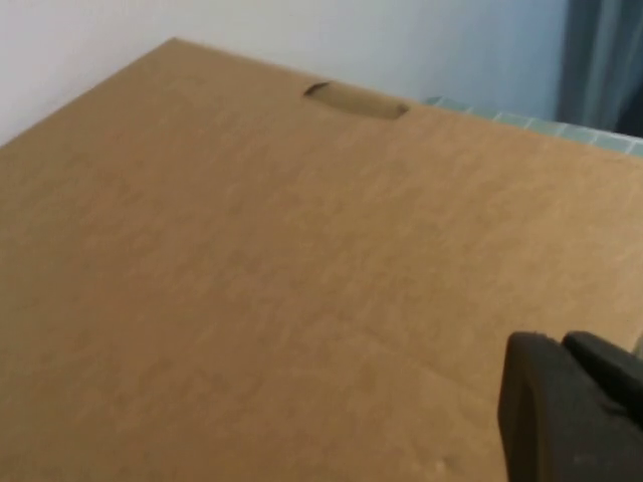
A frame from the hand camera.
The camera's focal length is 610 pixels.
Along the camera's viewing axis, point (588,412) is 8.5 cm out.
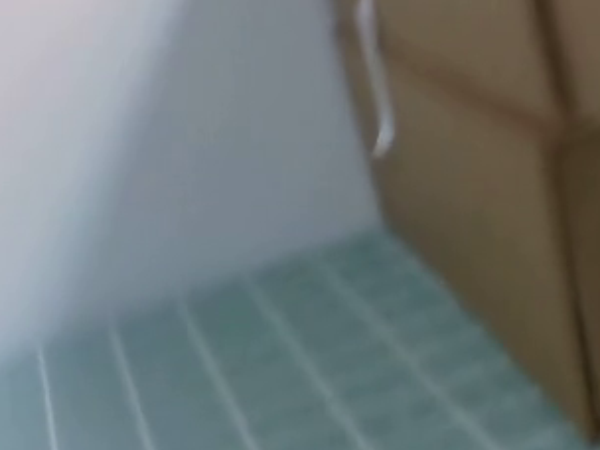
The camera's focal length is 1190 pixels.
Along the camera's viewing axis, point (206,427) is 54.6 cm out.
